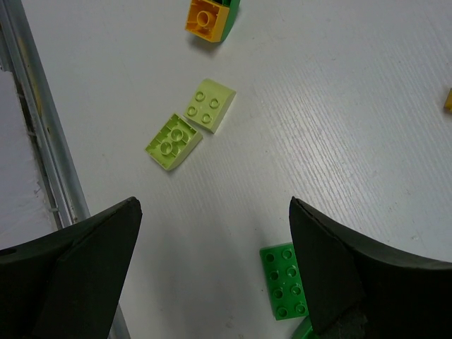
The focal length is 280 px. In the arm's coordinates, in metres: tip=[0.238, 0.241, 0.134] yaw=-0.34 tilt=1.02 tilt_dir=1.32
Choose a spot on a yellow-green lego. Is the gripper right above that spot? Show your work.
Yellow-green lego: at (206, 109)
Spot straight below the gripper: (237, 207)
Error right in the image: about -0.028 m
Error up in the image: about 0.090 m
Image right, in the arm's axes = (cos(yaw), sin(yaw)) = (cos(-0.34), sin(-0.34)) = (0.943, -0.333)
Image up, in the arm's axes = (-sin(yaw), cos(yaw)) = (0.333, 0.943)
Move = error right * image right + error up * image up = -0.028 * (0.943, -0.333) + 0.090 * (0.333, 0.943) = (0.004, 0.094) m
Target = tip + move = (0.238, 0.241) + (0.004, 0.094) = (0.242, 0.335) m
Length of the move = sqrt(0.004^2 + 0.094^2) = 0.094 m
Lined up (within 0.02 m)? 0.094 >= 0.02, so no
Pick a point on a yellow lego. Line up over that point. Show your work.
Yellow lego: at (207, 15)
Spot straight below the gripper: (237, 207)
Error right in the image: about -0.024 m
Error up in the image: about 0.174 m
Image right, in the arm's axes = (cos(yaw), sin(yaw)) = (cos(-0.34), sin(-0.34)) = (0.943, -0.333)
Image up, in the arm's axes = (-sin(yaw), cos(yaw)) = (0.333, 0.943)
Move = error right * image right + error up * image up = -0.024 * (0.943, -0.333) + 0.174 * (0.333, 0.943) = (0.035, 0.172) m
Target = tip + move = (0.238, 0.241) + (0.035, 0.172) = (0.273, 0.413) m
Length of the move = sqrt(0.035^2 + 0.172^2) = 0.176 m
Lined up to begin with (within 0.02 m)? 0.176 >= 0.02, so no
